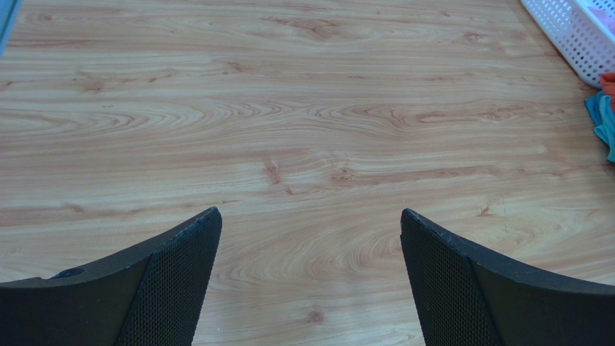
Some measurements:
What is the direct line distance between the lattice basket @ <570, 29> and point <473, 307>? Answer in centimeters.
75.0 centimeters
Tell me which of point <146, 133> and the lattice basket @ <570, 29> is more distant from the lens.
the lattice basket @ <570, 29>
Could you estimate how far point <473, 307> is from the camera? Answer in centimeters.
8.3 centimeters
How much distance separates the camera from point <400, 295>? Answer in centimeters.
34.1 centimeters
